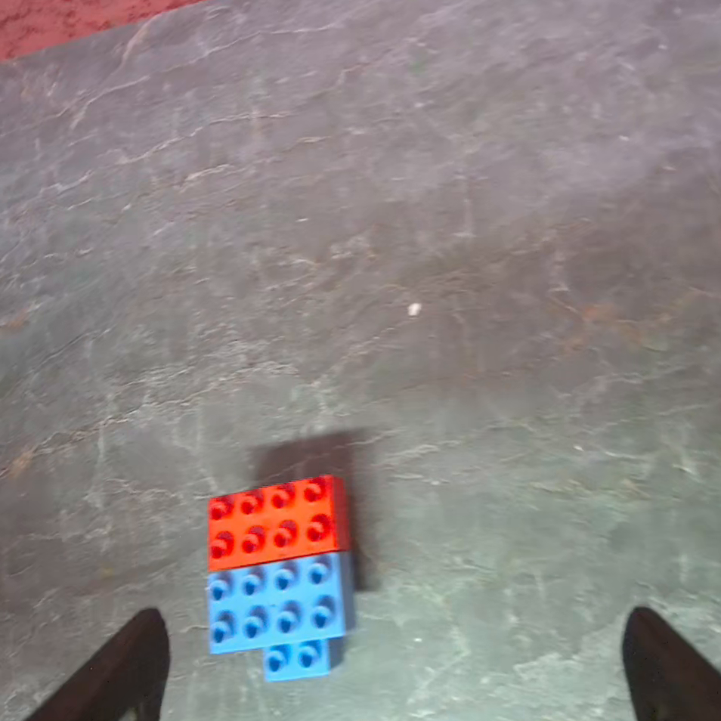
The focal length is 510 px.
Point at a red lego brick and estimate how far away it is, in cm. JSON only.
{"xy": [285, 521], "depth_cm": 23.5}
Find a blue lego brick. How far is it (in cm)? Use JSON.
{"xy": [285, 602], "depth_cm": 22.4}
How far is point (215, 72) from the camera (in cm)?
38.9
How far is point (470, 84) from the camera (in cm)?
32.6
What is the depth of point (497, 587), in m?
0.240
